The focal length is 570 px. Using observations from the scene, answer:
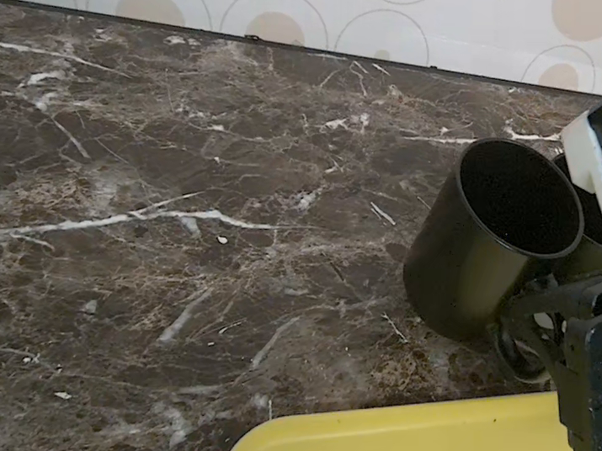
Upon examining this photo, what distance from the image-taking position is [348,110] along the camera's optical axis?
20.56 inches

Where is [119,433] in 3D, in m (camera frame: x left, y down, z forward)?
(0.085, 0.098, 0.339)

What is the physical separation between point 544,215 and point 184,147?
0.899ft

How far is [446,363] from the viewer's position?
0.375m

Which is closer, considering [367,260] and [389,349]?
[389,349]

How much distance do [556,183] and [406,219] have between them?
150mm

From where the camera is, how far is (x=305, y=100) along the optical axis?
0.520 metres

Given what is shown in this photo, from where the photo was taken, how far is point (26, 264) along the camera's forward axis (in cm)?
39.5

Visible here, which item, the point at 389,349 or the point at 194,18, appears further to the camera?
the point at 194,18

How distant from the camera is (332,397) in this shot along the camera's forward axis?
1.172ft

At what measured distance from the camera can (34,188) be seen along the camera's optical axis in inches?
16.96

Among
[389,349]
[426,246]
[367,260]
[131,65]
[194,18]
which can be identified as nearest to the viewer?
[426,246]

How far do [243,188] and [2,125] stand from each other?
16.2cm

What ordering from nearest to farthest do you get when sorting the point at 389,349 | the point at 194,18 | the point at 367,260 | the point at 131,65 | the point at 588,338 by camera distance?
the point at 588,338, the point at 389,349, the point at 367,260, the point at 131,65, the point at 194,18

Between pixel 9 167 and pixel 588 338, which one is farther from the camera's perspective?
pixel 9 167

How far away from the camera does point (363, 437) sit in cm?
33.9

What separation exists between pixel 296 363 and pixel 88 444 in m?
0.108

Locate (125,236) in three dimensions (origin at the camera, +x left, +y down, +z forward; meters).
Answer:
(0.105, 0.005, 0.414)

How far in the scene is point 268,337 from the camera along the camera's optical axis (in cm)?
37.7

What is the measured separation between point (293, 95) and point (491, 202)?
231mm

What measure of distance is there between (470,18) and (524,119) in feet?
0.404

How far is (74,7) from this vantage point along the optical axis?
0.584m

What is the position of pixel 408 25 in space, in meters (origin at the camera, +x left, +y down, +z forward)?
(-0.115, -0.201, 0.590)
